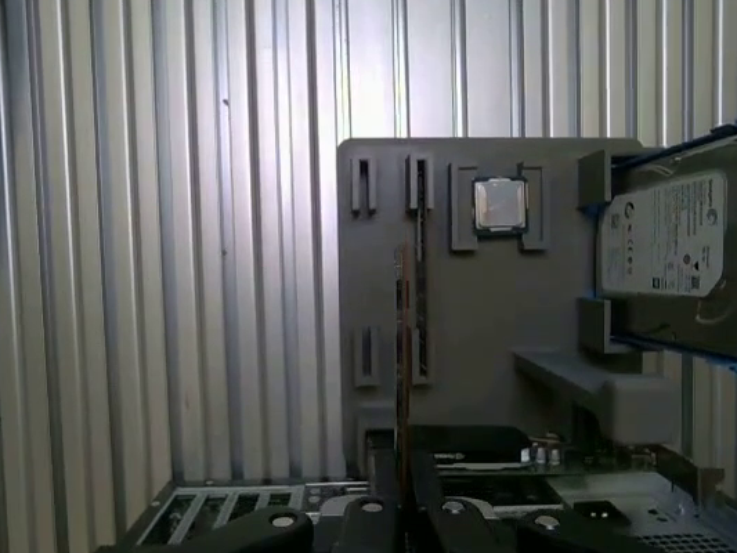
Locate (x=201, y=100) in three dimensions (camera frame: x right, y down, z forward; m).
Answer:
(-0.109, -0.115, 0.359)

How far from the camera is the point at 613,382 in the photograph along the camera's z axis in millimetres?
234

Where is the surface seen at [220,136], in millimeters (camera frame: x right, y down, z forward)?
(-97, -92, 360)

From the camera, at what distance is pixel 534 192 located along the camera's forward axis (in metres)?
0.354

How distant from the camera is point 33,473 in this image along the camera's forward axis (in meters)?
0.355

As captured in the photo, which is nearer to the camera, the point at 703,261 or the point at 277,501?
the point at 703,261

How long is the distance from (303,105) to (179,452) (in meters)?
0.245

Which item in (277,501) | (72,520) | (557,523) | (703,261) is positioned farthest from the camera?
(72,520)

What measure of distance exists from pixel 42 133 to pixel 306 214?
7.04 inches

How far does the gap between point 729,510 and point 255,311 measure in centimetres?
31.4

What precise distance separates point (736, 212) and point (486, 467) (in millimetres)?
172

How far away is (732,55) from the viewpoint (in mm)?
378

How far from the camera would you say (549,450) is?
304mm

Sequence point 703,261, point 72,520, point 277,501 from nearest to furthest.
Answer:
point 703,261
point 277,501
point 72,520

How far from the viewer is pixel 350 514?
0.353 feet

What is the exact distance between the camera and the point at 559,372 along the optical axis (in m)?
0.299

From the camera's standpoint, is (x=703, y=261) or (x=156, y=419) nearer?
(x=703, y=261)

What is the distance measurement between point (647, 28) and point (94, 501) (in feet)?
1.609

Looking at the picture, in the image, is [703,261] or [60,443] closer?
[703,261]

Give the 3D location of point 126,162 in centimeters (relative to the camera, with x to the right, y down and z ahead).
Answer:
(-15.8, -7.4, 35.6)

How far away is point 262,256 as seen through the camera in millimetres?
361

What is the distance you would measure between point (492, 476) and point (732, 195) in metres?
0.178

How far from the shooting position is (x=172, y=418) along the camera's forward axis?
0.360 m
